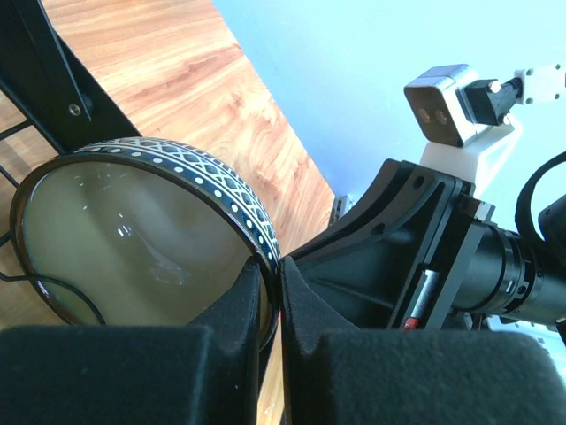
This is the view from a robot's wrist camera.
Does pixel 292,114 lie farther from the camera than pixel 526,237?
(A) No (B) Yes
(B) Yes

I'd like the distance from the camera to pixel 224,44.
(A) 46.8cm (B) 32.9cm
(A) 46.8cm

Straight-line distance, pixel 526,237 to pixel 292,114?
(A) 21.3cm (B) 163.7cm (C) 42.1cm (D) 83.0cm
(C) 42.1cm

